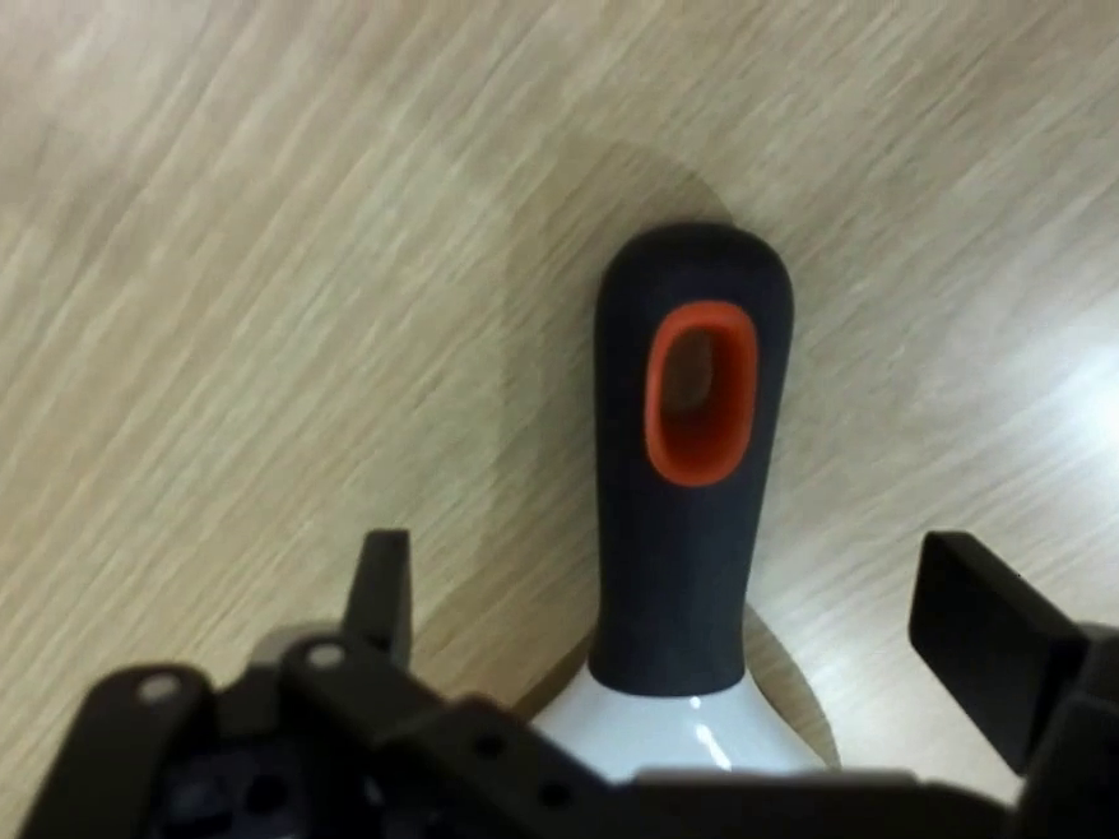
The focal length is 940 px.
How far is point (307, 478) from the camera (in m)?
0.215
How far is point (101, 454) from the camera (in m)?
0.211
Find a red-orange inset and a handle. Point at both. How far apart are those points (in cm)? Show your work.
Red-orange inset: at (695, 437), depth ~ 18.6 cm
Handle: at (695, 282), depth ~ 16.8 cm
Offset across the image ~ 2.8 cm
Depth offset = 18.6 - 16.8 = 1.8 cm
Distance = sqrt(offset across the image**2 + depth offset**2) = sqrt(2.8**2 + 1.8**2) = 3.3 cm
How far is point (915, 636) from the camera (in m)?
0.160
